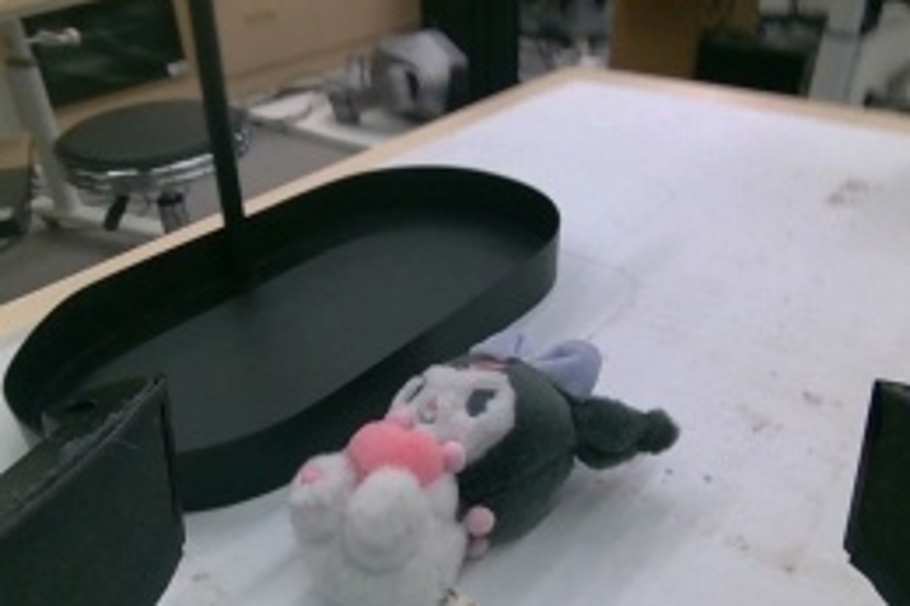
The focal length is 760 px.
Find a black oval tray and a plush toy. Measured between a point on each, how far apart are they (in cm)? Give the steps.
Black oval tray: at (299, 310), depth ≈ 39.3 cm
Plush toy: at (439, 485), depth ≈ 22.6 cm
Gap in the image plane ≈ 9.7 cm
Depth gap = 39.3 - 22.6 = 16.7 cm
Distance = √(gap in the image plane² + depth gap²) = √(9.7² + 16.7²) = 19.3 cm
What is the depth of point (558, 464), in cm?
24.9
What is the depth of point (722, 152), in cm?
56.1
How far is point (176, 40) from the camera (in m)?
2.761
